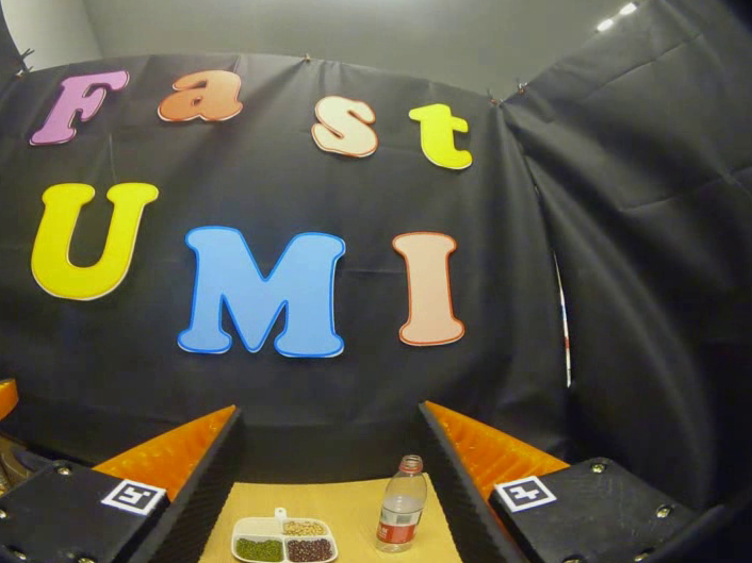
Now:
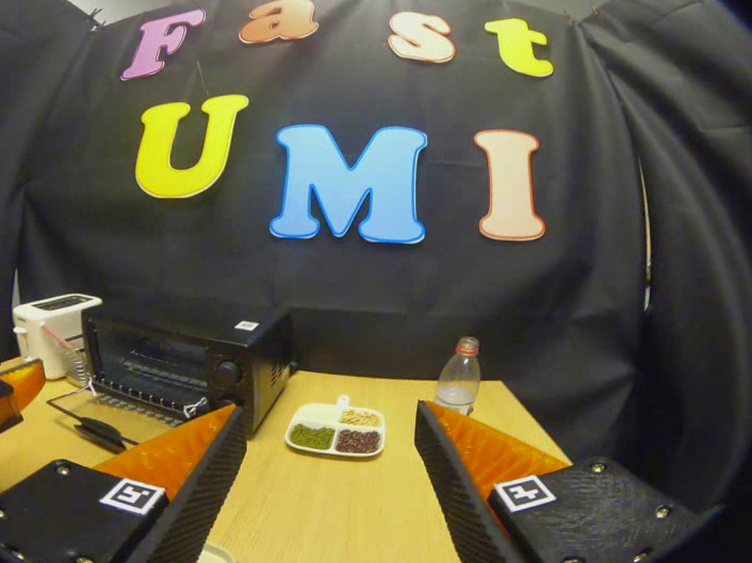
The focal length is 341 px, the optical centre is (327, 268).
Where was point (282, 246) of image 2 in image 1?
[192, 360]
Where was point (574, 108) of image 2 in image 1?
[491, 201]
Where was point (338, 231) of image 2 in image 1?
[252, 346]
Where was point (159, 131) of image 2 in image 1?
[59, 216]
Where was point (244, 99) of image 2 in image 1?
[154, 190]
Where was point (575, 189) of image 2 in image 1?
[492, 284]
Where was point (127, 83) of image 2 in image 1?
[34, 149]
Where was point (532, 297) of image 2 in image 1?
[454, 394]
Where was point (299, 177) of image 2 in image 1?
[210, 286]
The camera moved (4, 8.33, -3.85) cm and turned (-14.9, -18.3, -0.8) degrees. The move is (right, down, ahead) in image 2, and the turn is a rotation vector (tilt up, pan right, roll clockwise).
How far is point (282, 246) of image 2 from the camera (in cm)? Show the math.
Match in image 1: (192, 360)
Lens distortion: too large to triangulate
Depth by eye ≈ 69.1 cm
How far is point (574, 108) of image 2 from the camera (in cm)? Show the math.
Match in image 1: (491, 201)
Lens distortion: too large to triangulate
Depth by eye ≈ 61.4 cm
